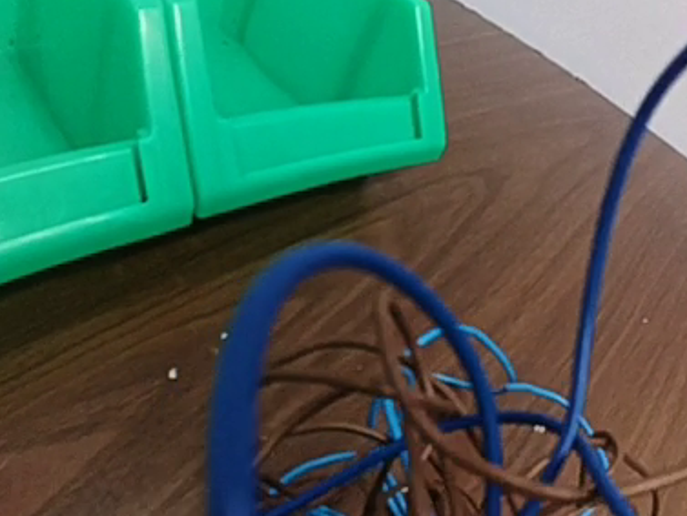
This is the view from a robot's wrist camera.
Question: Say how far pixel 405,148 is from pixel 458,236. Answer in centimeters. No need to be exact.
Answer: 5

Question: Is pixel 88,170 less than 10 centimetres out from the lens? Reply YES or NO.
Answer: NO.

Question: Find the distance between pixel 277,163 and the camera. Answer in centimeters. No need to be exact.
Answer: 20

Question: Let me know the depth of pixel 405,148. Answer in centimeters. No need to be exact.
Answer: 24

Question: For this photo, is pixel 458,236 or pixel 540,26 closer to the camera?
Answer: pixel 458,236

Question: How far back from the lens is pixel 341,465, in centimeters? No need to be exact.
Answer: 17

